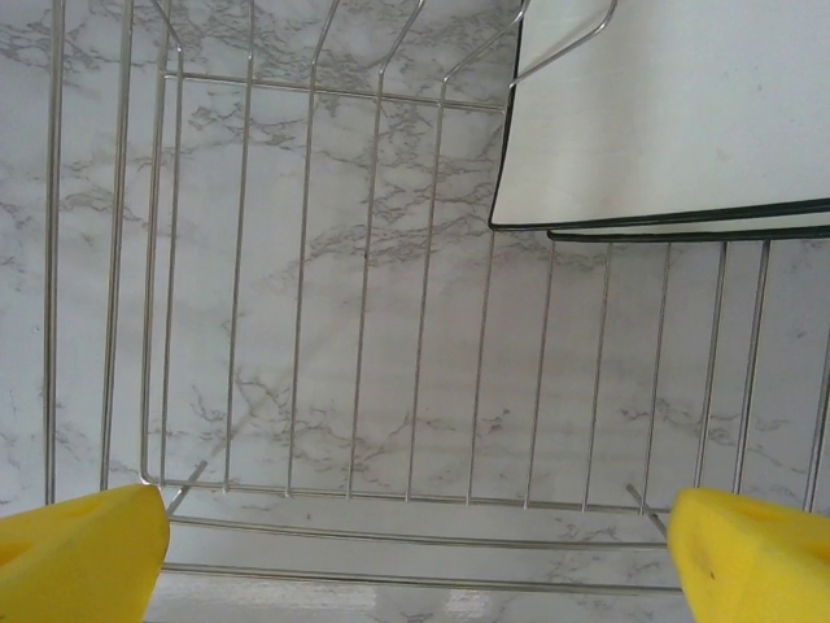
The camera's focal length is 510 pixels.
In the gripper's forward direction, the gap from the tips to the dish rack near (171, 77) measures 0.214 m.
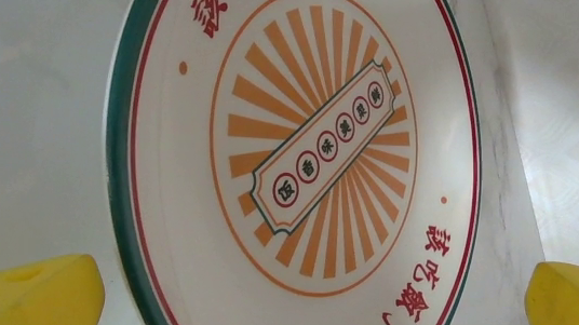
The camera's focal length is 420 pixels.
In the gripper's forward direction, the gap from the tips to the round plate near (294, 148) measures 0.071 m.
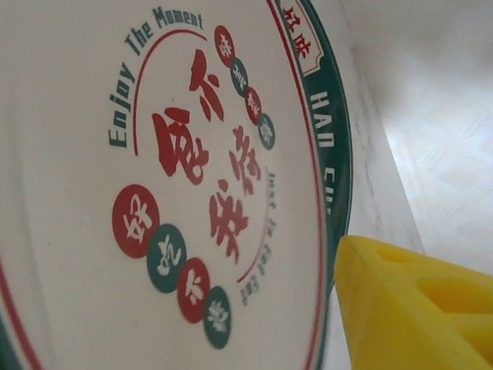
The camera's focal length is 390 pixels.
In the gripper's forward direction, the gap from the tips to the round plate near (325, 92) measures 0.126 m.
